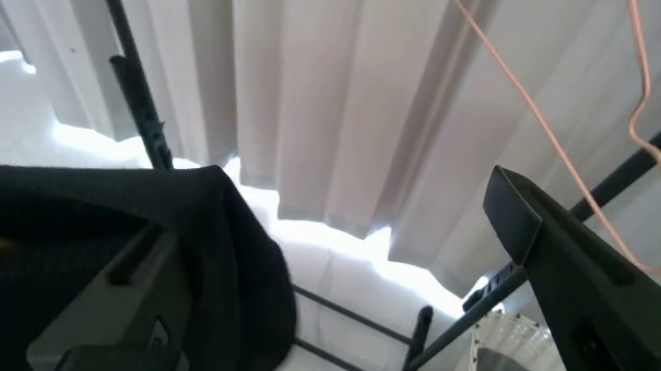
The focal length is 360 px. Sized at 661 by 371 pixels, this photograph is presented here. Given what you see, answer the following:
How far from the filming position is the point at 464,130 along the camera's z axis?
31.08 inches

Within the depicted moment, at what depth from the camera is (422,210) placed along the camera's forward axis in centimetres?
98.9

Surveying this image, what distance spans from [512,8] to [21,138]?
64.54 inches

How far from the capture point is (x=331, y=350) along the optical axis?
1.01 m

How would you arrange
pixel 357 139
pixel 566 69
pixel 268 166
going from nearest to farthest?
pixel 566 69 < pixel 357 139 < pixel 268 166

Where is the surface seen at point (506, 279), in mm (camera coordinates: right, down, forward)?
(259, 139, 519)

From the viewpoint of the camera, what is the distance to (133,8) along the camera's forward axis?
3.273ft

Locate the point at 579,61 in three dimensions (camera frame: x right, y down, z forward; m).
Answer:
(0.440, -0.219, 0.620)

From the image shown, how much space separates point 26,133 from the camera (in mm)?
1316

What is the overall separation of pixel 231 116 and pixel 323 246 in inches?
21.36

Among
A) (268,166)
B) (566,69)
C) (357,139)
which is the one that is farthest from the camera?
(268,166)

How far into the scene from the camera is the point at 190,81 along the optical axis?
3.560 feet

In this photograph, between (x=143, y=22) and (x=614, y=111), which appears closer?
(x=614, y=111)

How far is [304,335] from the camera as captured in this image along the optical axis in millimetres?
1026

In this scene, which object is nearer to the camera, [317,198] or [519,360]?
[519,360]

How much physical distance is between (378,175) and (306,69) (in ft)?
1.12

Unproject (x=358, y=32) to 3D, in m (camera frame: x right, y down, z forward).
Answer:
(0.060, -0.330, 0.758)

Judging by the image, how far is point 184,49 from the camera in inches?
39.90

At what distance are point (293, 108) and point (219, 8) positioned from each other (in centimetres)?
32.5

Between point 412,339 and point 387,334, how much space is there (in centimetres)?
7.5

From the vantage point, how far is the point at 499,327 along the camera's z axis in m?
0.68

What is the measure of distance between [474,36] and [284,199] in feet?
2.50

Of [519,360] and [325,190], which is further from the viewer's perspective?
[325,190]
